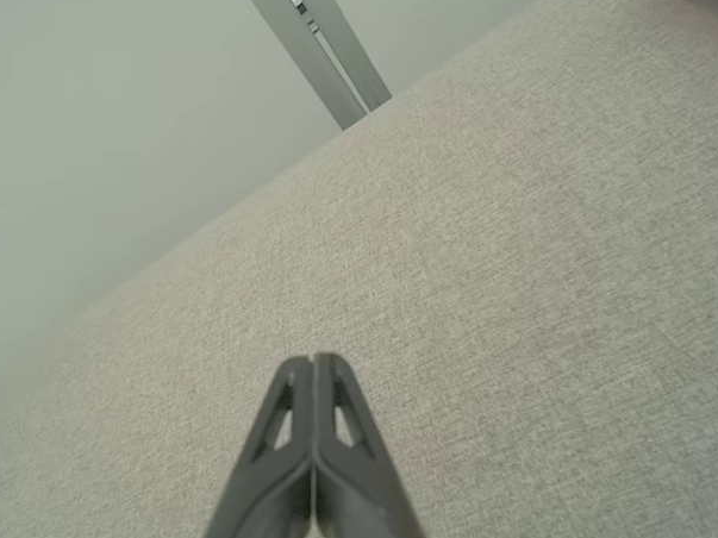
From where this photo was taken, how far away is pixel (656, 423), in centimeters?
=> Roughly 17.4 cm from the viewpoint.
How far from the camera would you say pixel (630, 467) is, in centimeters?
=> Depth: 17.0 cm.
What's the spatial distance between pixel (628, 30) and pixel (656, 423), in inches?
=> Estimated: 8.8 in.
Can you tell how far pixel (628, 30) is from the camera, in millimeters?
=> Looks like 320 mm.
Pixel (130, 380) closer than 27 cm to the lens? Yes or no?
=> No
